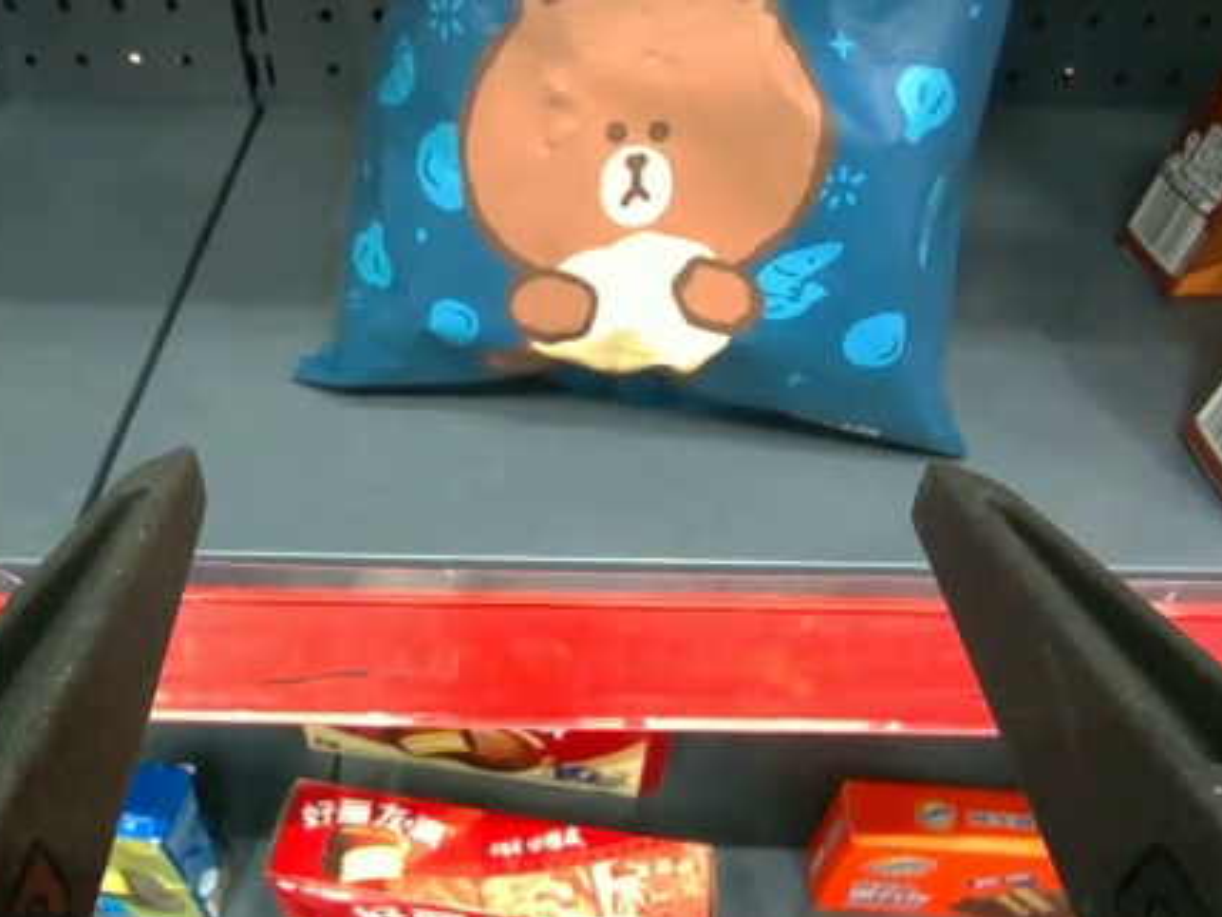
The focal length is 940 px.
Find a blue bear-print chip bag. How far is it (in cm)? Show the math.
Position in the image: (648, 200)
Edge pixels: (362, 162), (960, 225)
Apparent size = sqrt((960 - 362)**2 + (225 - 162)**2) = 601 px
Physical size ~ 16.1 cm
Depth = focal length * physical size / apparent size = 940 * 16.1 / 601 = 25.2 cm
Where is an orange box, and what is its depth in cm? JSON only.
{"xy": [932, 850], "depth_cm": 58.1}
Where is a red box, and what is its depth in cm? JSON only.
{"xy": [491, 870], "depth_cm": 53.1}
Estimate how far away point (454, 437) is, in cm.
30.4
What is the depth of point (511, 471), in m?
0.29
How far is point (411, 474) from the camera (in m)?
0.29
